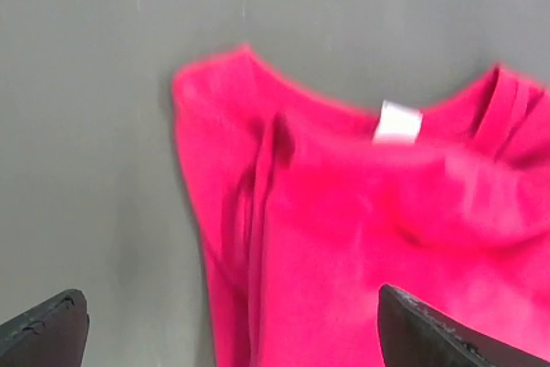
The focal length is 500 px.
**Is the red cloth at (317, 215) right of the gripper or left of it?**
right

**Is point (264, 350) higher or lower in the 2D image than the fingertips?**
lower

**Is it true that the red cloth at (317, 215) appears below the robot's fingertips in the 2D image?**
no

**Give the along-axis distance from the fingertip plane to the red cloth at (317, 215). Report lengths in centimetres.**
8.1

